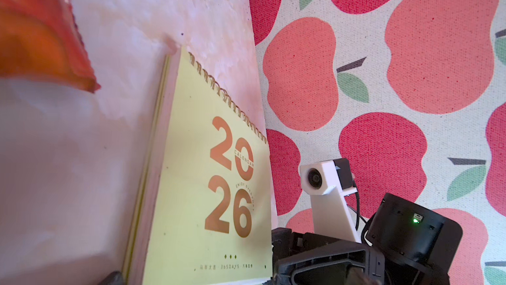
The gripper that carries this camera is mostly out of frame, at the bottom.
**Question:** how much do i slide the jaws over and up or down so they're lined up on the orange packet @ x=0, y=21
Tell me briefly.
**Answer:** Just 4.7cm left and 9.1cm up.

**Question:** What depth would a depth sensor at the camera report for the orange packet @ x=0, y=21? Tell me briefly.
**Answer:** I'd estimate 4.4cm.

